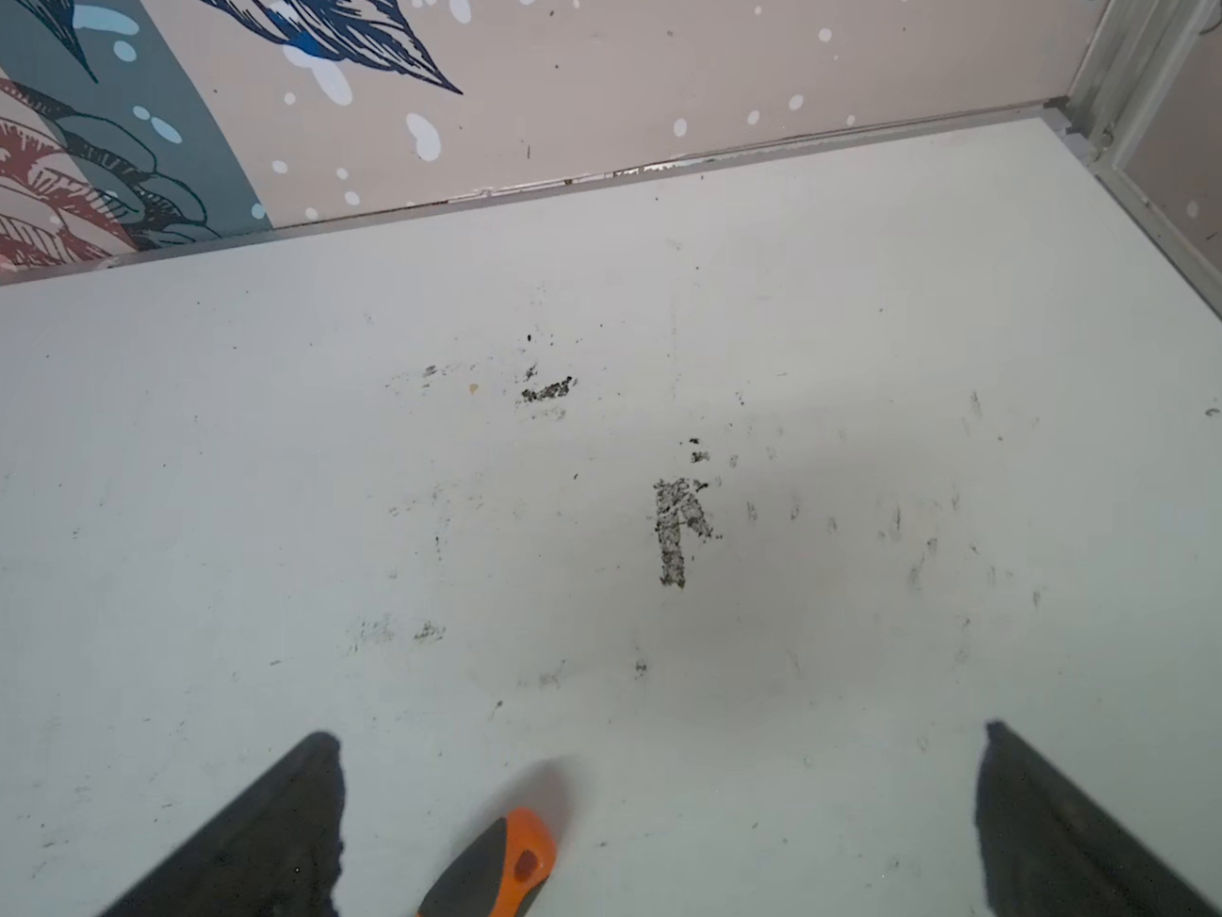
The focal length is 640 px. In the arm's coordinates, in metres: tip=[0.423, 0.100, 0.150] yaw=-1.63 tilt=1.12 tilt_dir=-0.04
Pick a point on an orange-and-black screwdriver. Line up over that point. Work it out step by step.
Orange-and-black screwdriver: at (486, 890)
Where the gripper would land: (674, 847)
Error right in the image ≈ -0.054 m
Error up in the image ≈ -0.011 m
Image right, in the arm's axes = (cos(yaw), sin(yaw)) = (cos(-1.63), sin(-1.63)) = (-0.059, -0.998)
Image up, in the arm's axes = (-sin(yaw), cos(yaw)) = (0.998, -0.059)
Move = error right × image right + error up × image up = -0.054 × (-0.059, -0.998) + (-0.011) × (0.998, -0.059) = (-0.008, 0.055) m
New position = tip + move = (0.423, 0.100) + (-0.008, 0.055) = (0.415, 0.155) m
Length of the move = √((-0.008)² + 0.055²) = 0.056 m
Lined up already (within 0.02 m)? 0.056 ≥ 0.02, so no
